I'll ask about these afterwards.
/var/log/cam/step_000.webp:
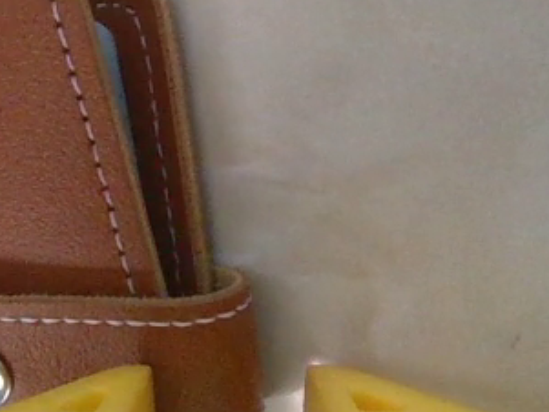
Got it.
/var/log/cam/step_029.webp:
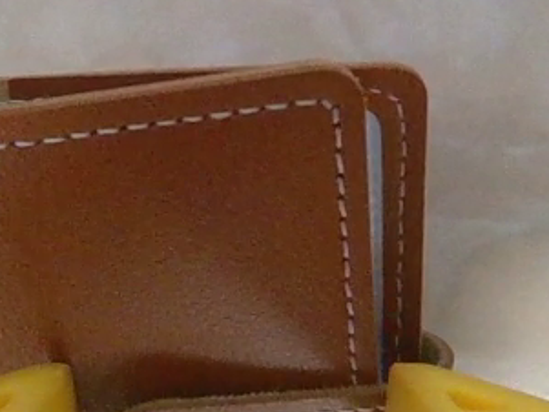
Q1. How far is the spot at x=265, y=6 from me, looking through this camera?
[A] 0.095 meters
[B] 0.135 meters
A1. B

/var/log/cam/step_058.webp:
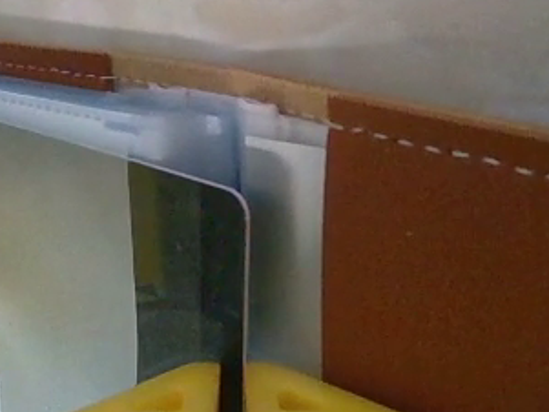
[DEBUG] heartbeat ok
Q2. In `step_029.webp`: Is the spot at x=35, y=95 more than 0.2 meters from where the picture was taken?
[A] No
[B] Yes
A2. A

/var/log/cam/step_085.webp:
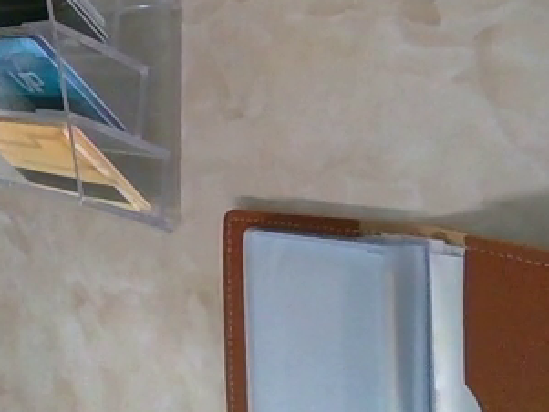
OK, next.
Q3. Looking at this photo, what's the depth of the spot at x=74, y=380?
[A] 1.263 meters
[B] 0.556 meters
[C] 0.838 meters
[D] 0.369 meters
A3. D

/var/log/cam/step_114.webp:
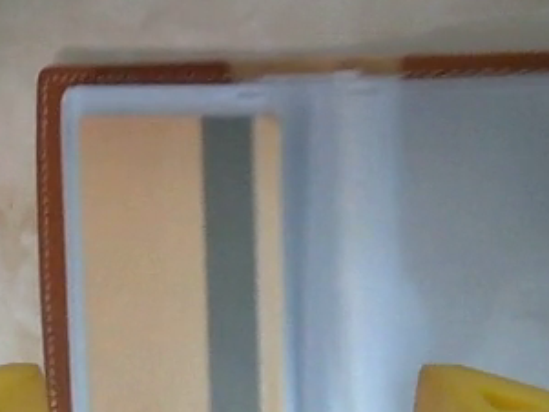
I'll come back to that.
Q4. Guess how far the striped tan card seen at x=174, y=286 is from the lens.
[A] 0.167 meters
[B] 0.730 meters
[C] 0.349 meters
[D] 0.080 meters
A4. A

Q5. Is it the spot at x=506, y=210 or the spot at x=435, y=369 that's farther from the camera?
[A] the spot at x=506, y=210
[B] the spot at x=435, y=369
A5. A

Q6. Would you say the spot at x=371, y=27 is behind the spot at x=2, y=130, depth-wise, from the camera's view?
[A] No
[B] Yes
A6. A

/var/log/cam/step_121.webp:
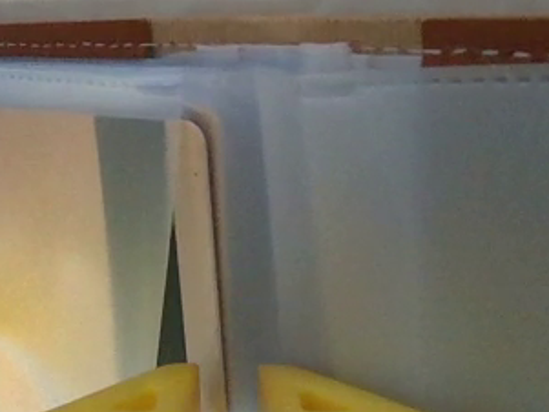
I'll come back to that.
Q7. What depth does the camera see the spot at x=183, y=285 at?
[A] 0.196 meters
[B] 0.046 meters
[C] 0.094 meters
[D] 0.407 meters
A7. C

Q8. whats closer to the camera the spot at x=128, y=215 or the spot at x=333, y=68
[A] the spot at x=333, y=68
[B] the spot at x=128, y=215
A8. A

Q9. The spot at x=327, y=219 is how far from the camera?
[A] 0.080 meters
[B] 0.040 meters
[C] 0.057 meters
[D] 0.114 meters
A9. A

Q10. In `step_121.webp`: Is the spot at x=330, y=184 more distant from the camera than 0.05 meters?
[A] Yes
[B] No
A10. A

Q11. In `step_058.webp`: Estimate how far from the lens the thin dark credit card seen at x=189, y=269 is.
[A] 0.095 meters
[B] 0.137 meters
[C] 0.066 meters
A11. A

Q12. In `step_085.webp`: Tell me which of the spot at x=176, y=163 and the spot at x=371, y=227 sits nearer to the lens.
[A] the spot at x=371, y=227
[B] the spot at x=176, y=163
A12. A

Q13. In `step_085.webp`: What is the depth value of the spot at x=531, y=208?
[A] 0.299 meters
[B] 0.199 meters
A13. B

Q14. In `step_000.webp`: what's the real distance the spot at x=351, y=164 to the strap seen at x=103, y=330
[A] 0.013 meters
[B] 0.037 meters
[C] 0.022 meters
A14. B

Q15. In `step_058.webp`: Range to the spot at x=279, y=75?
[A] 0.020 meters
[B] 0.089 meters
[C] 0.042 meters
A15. B

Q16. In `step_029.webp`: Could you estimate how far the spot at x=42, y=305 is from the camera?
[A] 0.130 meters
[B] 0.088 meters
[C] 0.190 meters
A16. B

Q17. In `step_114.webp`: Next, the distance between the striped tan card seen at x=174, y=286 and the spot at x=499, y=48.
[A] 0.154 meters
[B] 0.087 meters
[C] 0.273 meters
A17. B

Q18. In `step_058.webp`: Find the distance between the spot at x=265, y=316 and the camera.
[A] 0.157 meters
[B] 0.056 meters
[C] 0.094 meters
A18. C

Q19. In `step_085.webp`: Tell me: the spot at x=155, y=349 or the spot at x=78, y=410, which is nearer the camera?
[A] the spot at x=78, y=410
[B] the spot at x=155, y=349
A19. B

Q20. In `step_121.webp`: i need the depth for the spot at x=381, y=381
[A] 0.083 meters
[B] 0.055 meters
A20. A

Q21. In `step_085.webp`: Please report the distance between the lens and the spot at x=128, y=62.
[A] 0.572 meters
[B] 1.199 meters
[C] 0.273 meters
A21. C

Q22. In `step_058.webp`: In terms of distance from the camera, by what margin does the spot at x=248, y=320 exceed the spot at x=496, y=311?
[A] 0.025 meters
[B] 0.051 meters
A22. A

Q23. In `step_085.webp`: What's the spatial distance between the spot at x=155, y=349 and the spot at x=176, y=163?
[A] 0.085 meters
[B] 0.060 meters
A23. A

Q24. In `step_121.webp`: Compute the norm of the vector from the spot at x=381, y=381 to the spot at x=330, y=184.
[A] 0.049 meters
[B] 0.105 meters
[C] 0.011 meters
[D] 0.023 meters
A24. D

